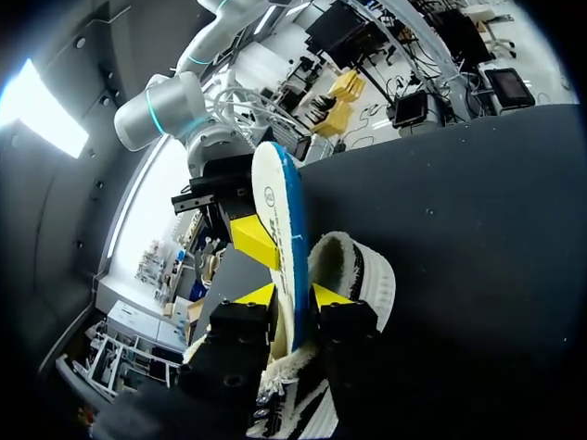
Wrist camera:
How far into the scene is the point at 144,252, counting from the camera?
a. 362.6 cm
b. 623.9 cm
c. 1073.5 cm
a. 362.6 cm
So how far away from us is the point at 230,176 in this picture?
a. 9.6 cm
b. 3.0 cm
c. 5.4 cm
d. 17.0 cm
d. 17.0 cm
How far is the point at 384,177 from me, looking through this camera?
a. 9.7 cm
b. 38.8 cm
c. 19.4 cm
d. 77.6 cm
c. 19.4 cm
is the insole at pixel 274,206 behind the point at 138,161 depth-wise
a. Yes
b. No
b. No
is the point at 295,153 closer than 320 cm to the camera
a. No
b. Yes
b. Yes
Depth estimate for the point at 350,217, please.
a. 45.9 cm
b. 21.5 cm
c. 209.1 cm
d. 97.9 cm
b. 21.5 cm
